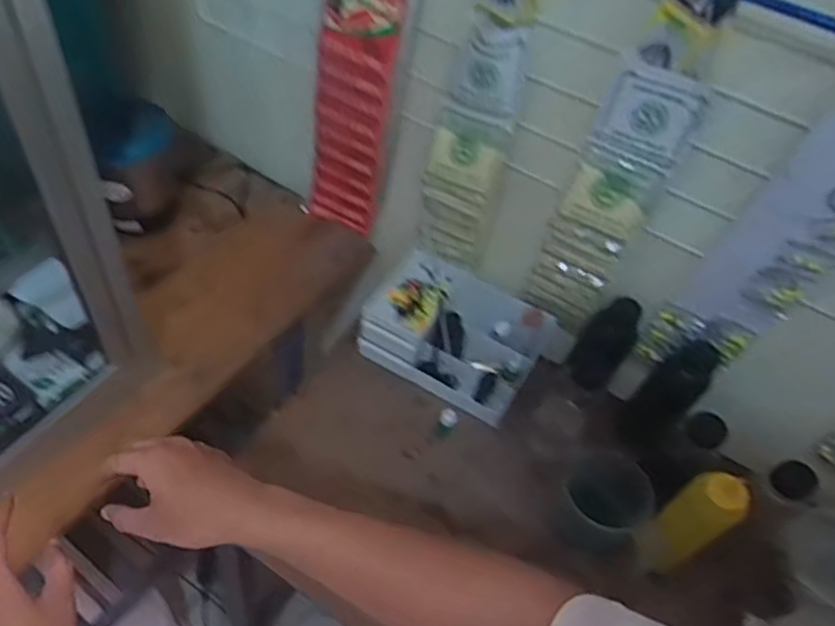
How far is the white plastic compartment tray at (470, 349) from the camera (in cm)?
97.6
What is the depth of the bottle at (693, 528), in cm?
78.0
